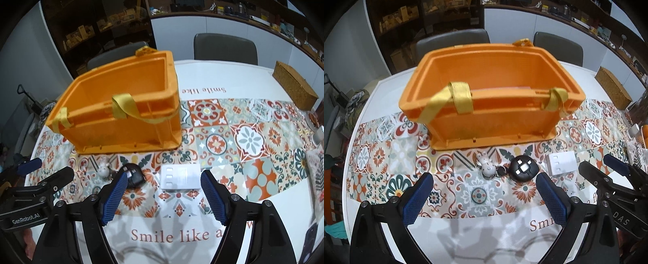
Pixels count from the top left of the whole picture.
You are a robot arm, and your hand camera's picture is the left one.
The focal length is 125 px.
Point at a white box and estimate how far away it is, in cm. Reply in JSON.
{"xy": [180, 176], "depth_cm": 22.0}
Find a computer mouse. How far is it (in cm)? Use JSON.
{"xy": [134, 175], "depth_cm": 22.4}
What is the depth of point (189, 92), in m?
0.365
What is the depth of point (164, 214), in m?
0.202
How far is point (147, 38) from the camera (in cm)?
89.6
